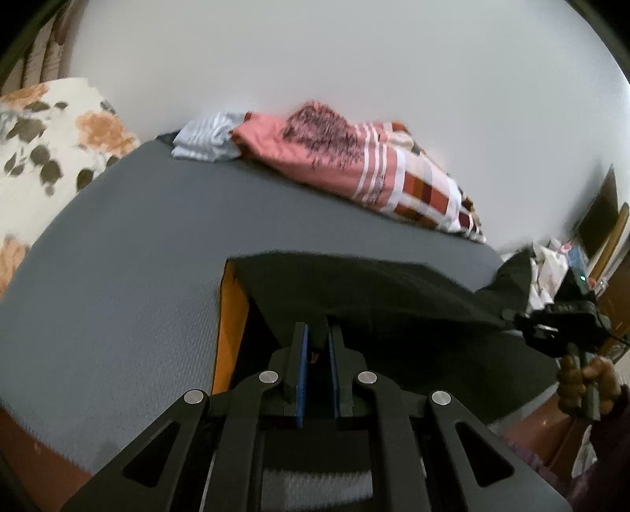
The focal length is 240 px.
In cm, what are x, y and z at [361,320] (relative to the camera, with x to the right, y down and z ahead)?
(2.7, 3.3, 14.0)

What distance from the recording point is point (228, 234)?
29.6 cm

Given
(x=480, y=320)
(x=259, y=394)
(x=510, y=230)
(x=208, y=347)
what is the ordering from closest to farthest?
(x=259, y=394)
(x=480, y=320)
(x=208, y=347)
(x=510, y=230)

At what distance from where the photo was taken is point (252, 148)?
16.13 inches

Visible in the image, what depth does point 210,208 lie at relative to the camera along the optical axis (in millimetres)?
319

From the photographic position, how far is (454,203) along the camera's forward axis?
54.6 centimetres

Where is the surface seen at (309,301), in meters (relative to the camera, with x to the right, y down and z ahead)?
(-0.004, 0.021, 0.145)

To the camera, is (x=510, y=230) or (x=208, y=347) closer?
(x=208, y=347)

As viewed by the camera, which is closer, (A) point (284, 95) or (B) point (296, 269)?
(B) point (296, 269)

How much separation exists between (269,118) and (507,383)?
1.833 feet

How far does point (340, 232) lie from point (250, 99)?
0.394m

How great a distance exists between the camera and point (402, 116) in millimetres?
515

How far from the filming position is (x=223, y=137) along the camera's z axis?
40.2cm

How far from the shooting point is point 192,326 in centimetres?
19.5

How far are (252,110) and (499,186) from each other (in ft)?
2.830

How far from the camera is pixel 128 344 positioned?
0.504ft

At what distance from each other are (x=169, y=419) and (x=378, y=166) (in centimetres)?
48.7

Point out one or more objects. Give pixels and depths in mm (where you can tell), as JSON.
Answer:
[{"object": "pants", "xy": [354, 291], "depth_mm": 158}, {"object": "orange band", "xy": [230, 323]}, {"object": "grey mattress", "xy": [130, 252], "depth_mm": 215}, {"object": "pink patterned bedding", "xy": [354, 165], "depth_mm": 428}]
